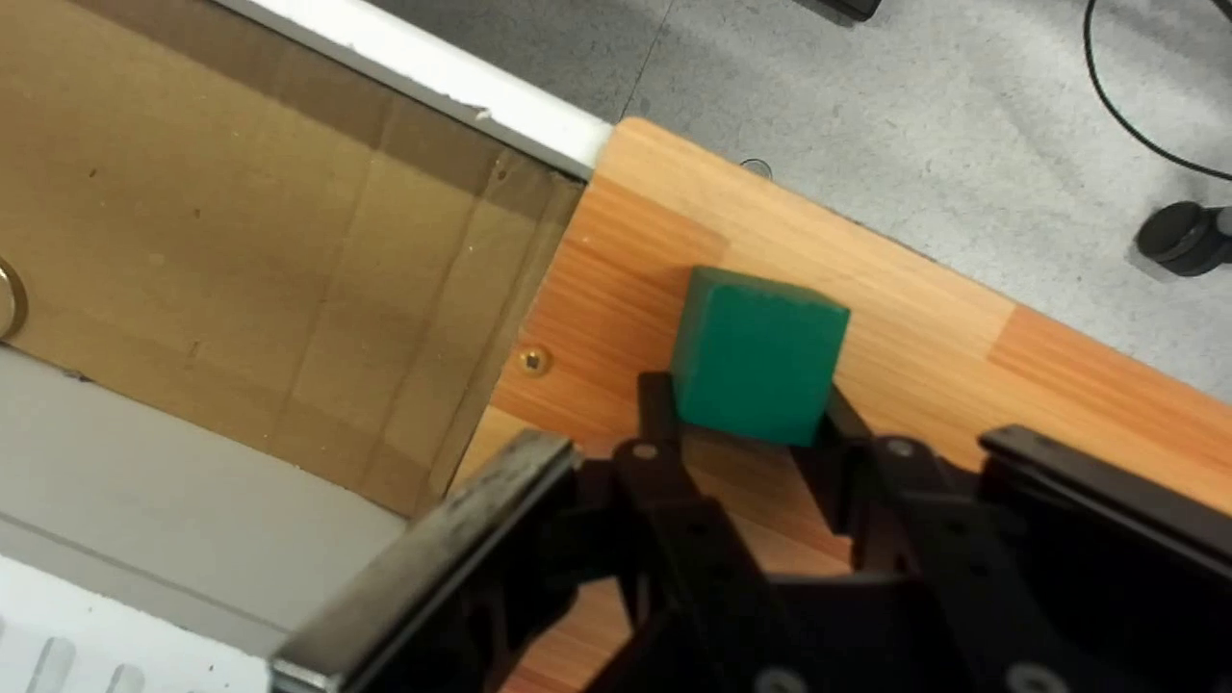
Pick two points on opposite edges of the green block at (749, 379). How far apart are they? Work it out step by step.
True size ≈ 3.3 cm
Opposite edges: (736, 435), (774, 282)
Size in the image = √((774 − 736)² + (435 − 282)²) = 158 px
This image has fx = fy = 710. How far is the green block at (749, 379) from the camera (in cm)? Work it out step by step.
Depth = focal length × true size ÷ size in the image = 710 × 3.3 ÷ 158 = 14.8 cm
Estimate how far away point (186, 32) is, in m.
0.236
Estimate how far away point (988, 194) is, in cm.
73.4
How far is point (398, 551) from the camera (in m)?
0.097
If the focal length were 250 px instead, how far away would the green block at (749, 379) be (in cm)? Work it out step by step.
Depth = focal length × true size ÷ size in the image = 250 × 3.3 ÷ 158 = 5.2 cm
